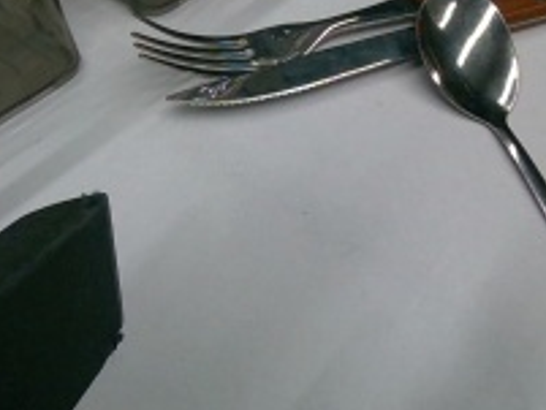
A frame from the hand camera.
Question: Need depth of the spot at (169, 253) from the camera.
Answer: 168mm

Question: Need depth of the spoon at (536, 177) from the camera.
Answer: 175mm

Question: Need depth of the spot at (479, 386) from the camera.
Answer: 142mm

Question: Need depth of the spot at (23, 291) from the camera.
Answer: 67mm

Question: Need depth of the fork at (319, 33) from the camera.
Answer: 212mm

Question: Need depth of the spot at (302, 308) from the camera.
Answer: 157mm

